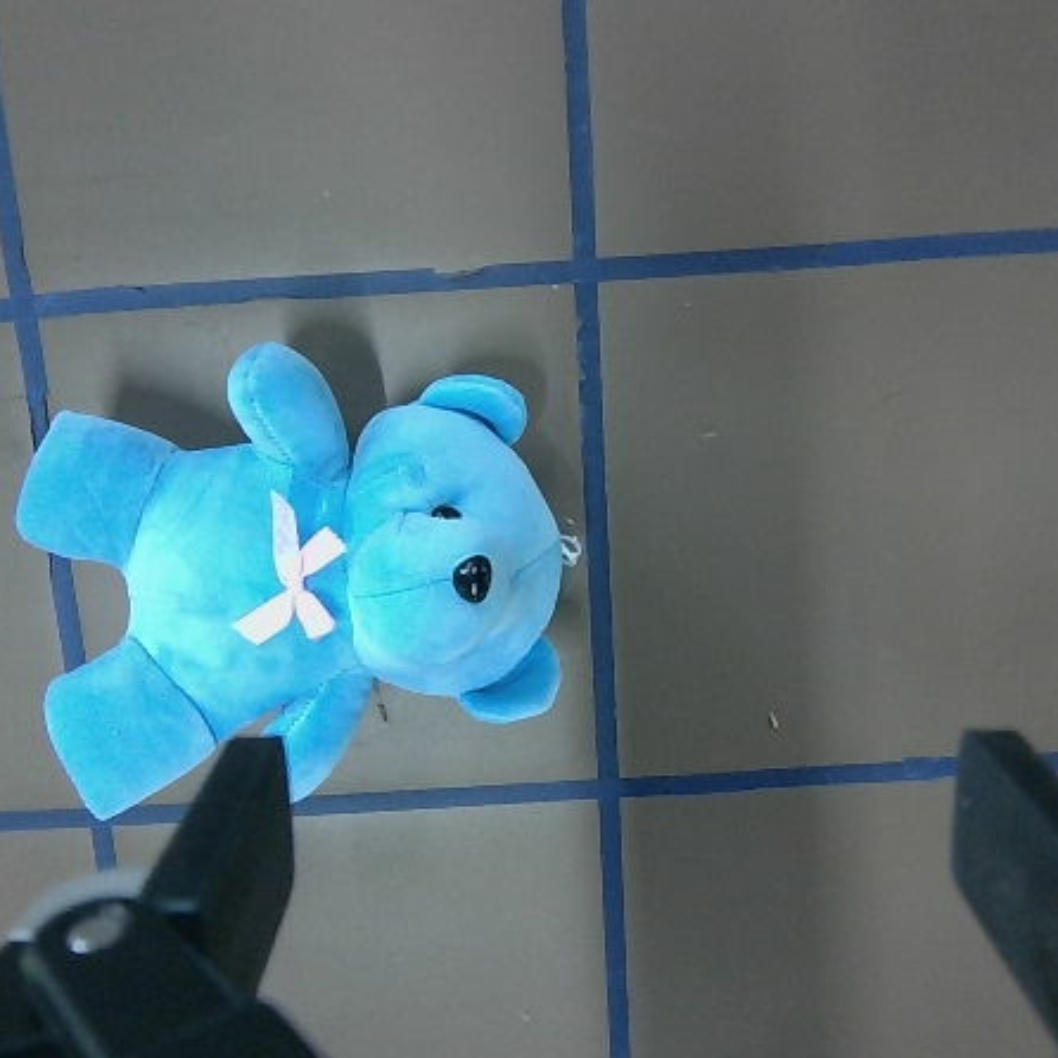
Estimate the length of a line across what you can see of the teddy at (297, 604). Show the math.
Physical size ≈ 15.3 cm
Edge pixels: (225, 383), (346, 751)
Size in the image = sqrt((346 - 225)^2 + (751 - 383)^2) = 387 px
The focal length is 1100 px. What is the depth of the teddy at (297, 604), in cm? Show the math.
Distance from the camera = focal length * physical size / size in the image = 1100 * 15.3 / 387 = 43.5 cm
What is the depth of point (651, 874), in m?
0.502
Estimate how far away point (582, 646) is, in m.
0.487
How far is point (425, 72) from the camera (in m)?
0.452
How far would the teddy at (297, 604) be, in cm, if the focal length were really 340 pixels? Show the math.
Distance from the camera = focal length * physical size / size in the image = 340 * 15.3 / 387 = 13.4 cm
